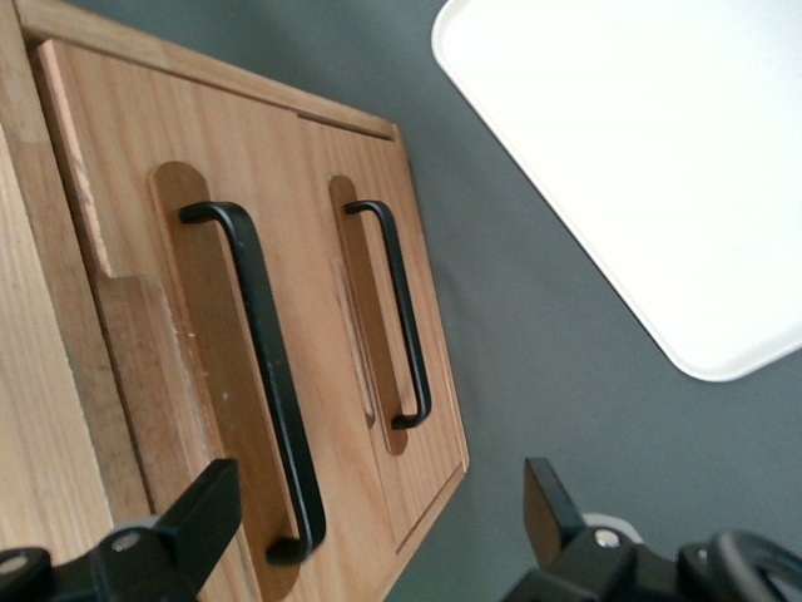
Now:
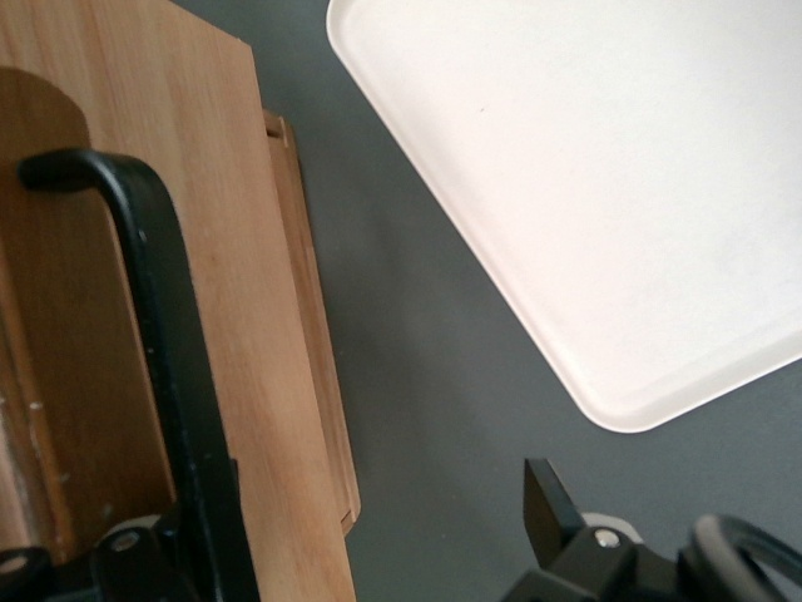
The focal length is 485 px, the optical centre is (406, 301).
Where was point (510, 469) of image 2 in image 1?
[606, 419]
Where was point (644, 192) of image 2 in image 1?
[724, 165]
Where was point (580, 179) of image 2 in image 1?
[663, 158]
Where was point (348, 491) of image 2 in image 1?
[459, 443]
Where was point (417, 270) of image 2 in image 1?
[517, 246]
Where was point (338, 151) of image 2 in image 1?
[444, 149]
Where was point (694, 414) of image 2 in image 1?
[780, 361]
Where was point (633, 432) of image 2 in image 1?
[721, 378]
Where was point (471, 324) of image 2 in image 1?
[567, 291]
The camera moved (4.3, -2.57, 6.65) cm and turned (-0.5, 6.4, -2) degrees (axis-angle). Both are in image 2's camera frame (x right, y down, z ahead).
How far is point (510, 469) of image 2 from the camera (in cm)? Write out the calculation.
Match in image 1: (606, 419)
Lens distortion: small
Without the rotation = (606, 419) rotated by (0.5, -6.4, 2) degrees = (541, 416)
Shift in y = 416 - 469 = -53 px
Pixels from centre = 416 - 301 = 115 px
Depth = (focal length × move down - pixels from centre × move ahead) / shift = (485 × (-2.57) - 115 × 6.65) / (-53) = (-1246.45 - 764.75) / (-53) = -2011.2 / (-53) = 37.9 cm
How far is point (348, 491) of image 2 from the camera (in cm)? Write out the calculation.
Match in image 1: (459, 443)
Lens distortion: small
Without the rotation = (459, 443) rotated by (0.5, -6.4, 2) degrees = (400, 438)
Shift in y = 438 - 491 = -53 px
Pixels from centre = 438 - 301 = 137 px
Depth = (focal length × move down - pixels from centre × move ahead) / shift = (485 × (-2.57) - 137 × 6.65) / (-53) = (-1246.45 - 911.05) / (-53) = -2157.5 / (-53) = 40.7 cm
